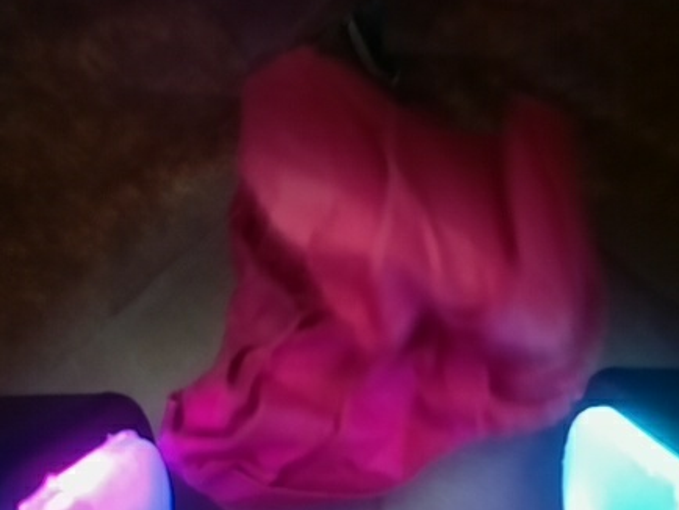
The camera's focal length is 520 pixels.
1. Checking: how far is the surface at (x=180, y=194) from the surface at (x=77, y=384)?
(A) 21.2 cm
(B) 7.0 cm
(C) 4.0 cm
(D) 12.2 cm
C
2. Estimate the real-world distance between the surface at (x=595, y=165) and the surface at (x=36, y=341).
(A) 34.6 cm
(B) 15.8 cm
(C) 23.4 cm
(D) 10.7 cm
D
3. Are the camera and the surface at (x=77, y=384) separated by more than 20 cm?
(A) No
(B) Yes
A
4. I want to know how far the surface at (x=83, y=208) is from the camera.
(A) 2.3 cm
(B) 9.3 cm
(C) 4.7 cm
B
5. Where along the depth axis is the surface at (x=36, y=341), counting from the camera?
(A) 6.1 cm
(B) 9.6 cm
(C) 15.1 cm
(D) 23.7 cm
B
